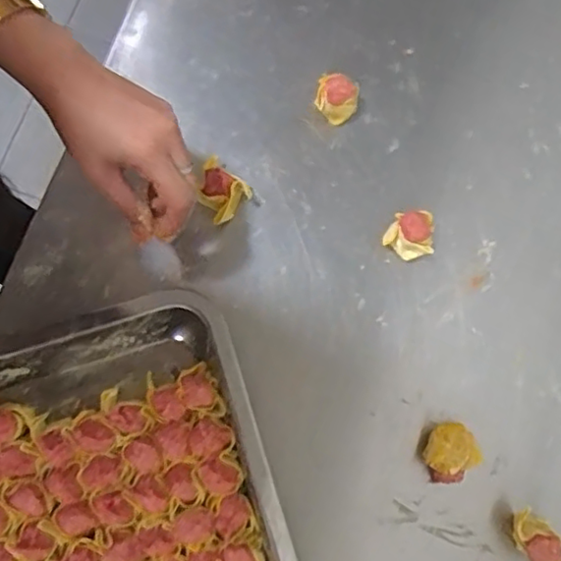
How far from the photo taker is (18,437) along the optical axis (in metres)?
0.47

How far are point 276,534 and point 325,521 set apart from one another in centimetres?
6.1

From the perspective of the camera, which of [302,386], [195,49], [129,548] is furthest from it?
[195,49]

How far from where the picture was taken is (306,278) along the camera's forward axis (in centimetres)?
53.5

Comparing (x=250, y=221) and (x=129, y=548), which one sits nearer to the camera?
(x=129, y=548)

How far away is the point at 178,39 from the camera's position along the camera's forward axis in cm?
57.6

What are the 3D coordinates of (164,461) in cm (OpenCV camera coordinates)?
(-8.5, 13.2, 46.3)

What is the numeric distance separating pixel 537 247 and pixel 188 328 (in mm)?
304

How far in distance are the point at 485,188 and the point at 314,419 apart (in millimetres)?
251

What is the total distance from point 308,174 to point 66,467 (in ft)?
1.01

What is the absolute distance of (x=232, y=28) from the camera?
58.8 centimetres

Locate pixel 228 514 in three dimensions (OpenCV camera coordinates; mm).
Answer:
(-38, 169, 458)

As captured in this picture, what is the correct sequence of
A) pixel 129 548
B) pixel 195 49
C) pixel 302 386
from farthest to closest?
pixel 195 49, pixel 302 386, pixel 129 548

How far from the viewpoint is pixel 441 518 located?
499 mm

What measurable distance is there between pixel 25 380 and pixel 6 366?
0.067 feet

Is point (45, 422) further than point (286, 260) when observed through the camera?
No

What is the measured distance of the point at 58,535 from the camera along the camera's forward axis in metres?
0.46

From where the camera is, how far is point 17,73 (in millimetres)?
410

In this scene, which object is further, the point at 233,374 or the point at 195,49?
the point at 195,49

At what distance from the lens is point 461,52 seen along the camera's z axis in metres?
0.59

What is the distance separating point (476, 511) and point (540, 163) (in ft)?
1.00

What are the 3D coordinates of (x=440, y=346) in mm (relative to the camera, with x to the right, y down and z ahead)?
(131, 54, 523)

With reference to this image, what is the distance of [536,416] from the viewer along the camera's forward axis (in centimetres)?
51.4
